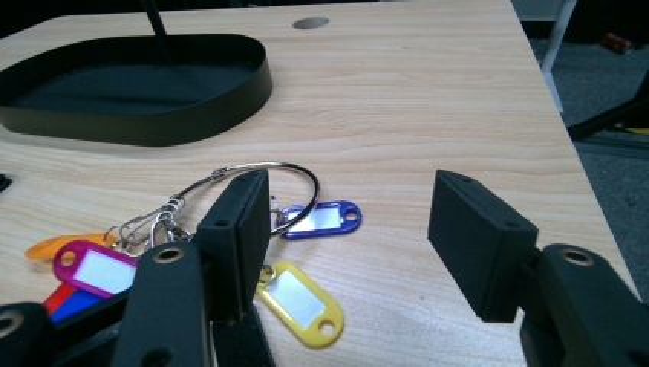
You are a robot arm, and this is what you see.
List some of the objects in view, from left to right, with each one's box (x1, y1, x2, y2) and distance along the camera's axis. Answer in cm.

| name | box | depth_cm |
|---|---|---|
| black oval tray | [0, 34, 272, 147] | 33.9 |
| orange key tag | [26, 234, 116, 260] | 18.1 |
| pink key tag | [52, 240, 136, 298] | 15.6 |
| metal key ring | [211, 161, 320, 235] | 21.9 |
| yellow key tag | [257, 261, 344, 347] | 14.4 |
| blue key tag | [282, 200, 361, 239] | 18.1 |

